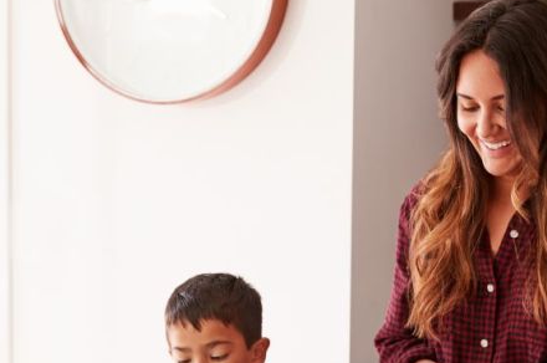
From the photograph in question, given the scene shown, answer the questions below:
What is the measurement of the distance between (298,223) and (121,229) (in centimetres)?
45

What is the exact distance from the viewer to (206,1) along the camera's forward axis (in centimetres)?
304

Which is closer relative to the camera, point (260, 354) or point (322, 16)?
point (260, 354)

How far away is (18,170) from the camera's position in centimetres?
334

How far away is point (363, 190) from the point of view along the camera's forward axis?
305cm

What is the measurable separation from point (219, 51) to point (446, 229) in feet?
3.17

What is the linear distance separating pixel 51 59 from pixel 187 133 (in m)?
0.39

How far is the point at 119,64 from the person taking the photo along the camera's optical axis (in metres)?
3.14

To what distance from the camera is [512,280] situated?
2.20 meters

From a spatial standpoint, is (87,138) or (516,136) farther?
(87,138)

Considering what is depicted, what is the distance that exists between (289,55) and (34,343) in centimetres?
94

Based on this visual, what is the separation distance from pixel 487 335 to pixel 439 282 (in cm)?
11

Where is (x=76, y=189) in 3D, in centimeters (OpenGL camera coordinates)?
(-45, -2, -328)

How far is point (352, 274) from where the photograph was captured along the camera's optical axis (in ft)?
9.81

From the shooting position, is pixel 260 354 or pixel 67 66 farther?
pixel 67 66

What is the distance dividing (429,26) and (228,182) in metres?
0.64

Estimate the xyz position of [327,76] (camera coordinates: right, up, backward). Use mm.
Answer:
(113, 219, -2982)

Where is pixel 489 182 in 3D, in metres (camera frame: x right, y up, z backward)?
(0.34, 0.00, -2.27)

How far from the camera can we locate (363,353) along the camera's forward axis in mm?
3077

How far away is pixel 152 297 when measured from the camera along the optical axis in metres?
3.22

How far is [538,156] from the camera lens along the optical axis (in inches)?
84.6
